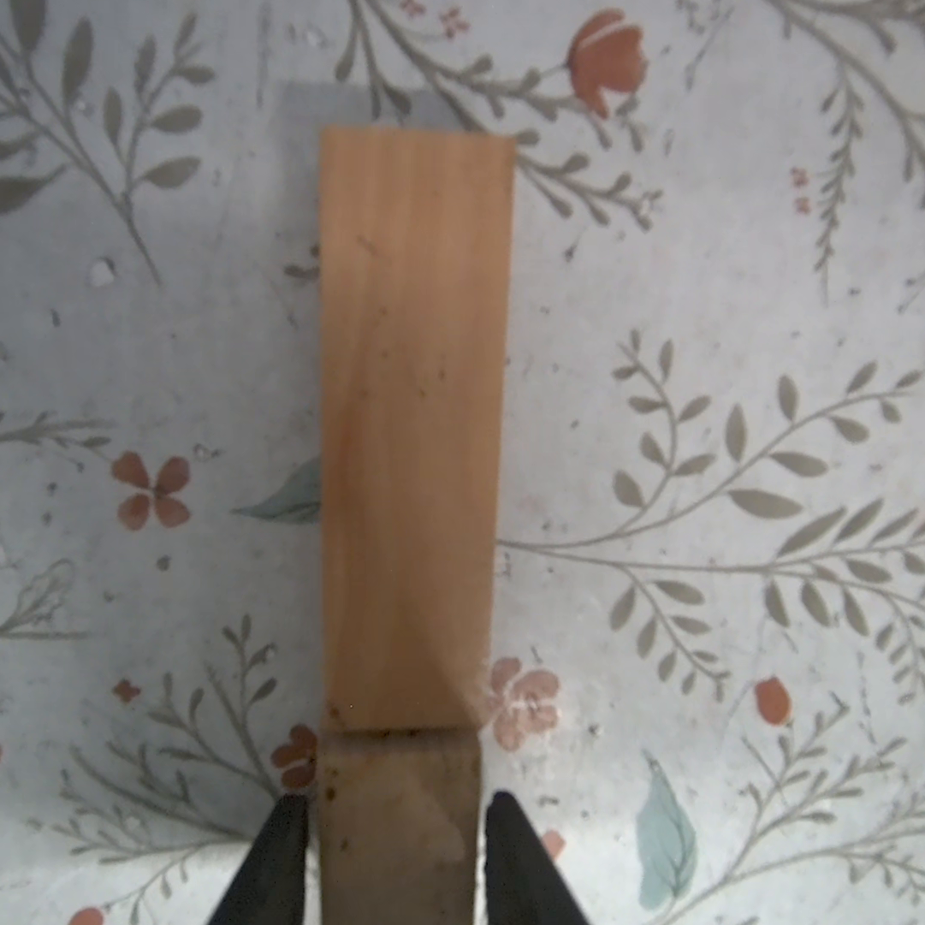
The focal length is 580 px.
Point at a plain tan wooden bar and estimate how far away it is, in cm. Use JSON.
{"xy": [398, 882], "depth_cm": 8.5}
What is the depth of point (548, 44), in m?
0.079
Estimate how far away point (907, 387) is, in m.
0.093
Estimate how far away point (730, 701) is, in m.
0.102
